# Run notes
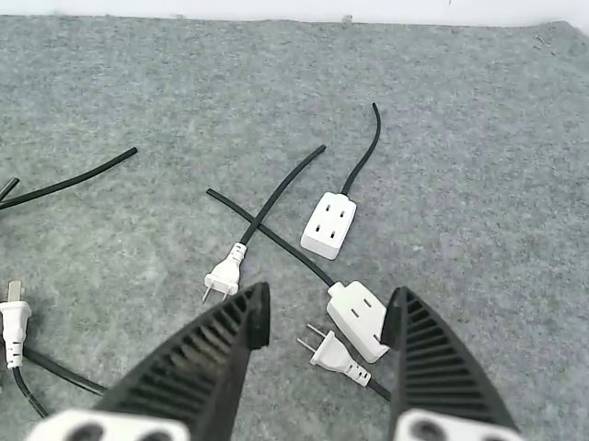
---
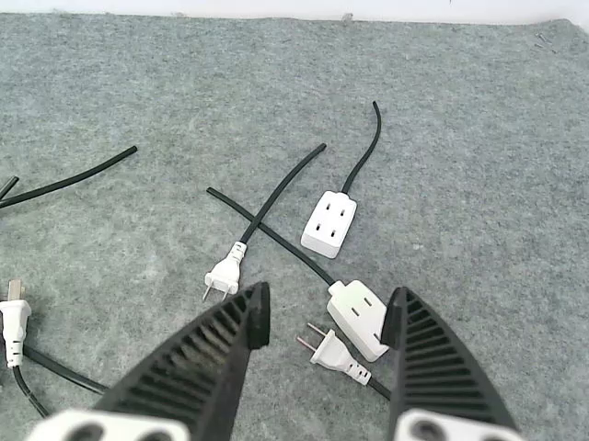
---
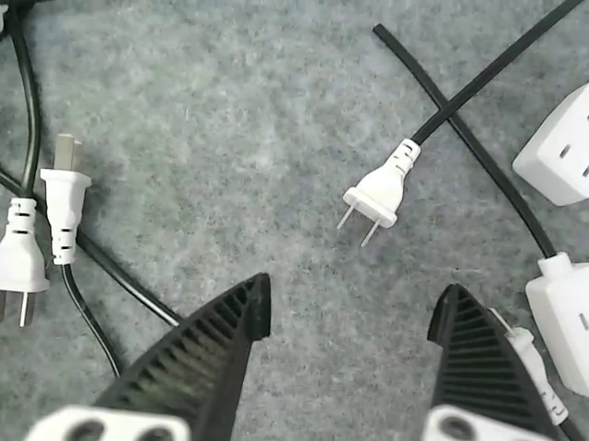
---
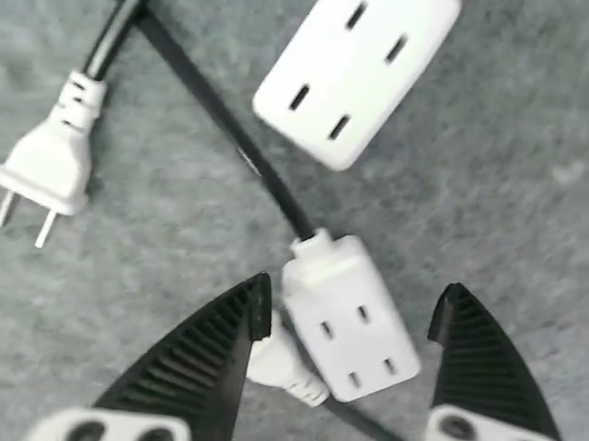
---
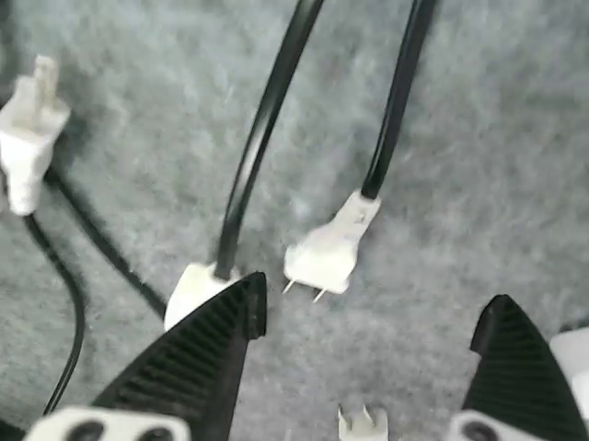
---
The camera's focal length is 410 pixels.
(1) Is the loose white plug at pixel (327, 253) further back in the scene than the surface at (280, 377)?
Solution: no
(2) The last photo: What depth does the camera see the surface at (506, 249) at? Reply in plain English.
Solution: From where the picture was taken, the surface at (506, 249) is about 0.147 metres away.
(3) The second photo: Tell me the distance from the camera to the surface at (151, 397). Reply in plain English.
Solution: The surface at (151, 397) has a depth from the camera of 0.082 metres.
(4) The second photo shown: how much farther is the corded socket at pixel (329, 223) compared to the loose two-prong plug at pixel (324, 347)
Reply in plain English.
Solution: The additional distance from the camera to the corded socket at pixel (329, 223), beyond the loose two-prong plug at pixel (324, 347), is 0.041 metres.
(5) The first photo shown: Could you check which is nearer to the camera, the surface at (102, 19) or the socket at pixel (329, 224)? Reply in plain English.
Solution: Of the socket at pixel (329, 224) and the surface at (102, 19), the one nearer the lens is the socket at pixel (329, 224).
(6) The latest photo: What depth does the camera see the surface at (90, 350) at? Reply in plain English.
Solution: The surface at (90, 350) sits 0.203 metres from the camera.
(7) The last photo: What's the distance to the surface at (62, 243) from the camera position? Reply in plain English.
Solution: The estimated depth of the surface at (62, 243) from the camera is 0.164 metres.
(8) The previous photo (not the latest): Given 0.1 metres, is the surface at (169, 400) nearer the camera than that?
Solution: yes
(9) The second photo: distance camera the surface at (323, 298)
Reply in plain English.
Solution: The camera is separated from the surface at (323, 298) by 0.300 metres.
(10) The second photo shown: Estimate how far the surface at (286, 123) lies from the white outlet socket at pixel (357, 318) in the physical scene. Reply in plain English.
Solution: As the crow flies, the white outlet socket at pixel (357, 318) to the surface at (286, 123) is 0.198 metres.
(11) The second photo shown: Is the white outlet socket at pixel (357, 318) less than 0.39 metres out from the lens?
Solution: yes
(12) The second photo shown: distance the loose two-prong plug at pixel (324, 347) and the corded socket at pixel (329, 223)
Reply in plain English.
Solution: The distance from the loose two-prong plug at pixel (324, 347) to the corded socket at pixel (329, 223) is 0.090 metres.
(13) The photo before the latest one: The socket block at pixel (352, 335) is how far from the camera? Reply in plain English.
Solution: The picture puts the socket block at pixel (352, 335) at a depth of 0.130 metres.
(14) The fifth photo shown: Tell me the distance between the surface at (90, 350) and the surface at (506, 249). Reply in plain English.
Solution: A string stretched from the surface at (90, 350) to the surface at (506, 249) would measure 0.191 metres.
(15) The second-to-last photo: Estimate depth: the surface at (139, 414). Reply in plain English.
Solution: In camera coordinates, the surface at (139, 414) has a depth of 0.074 metres.
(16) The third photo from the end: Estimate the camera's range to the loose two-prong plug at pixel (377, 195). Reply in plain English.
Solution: The camera's distance to the loose two-prong plug at pixel (377, 195) comes out to 0.175 metres.
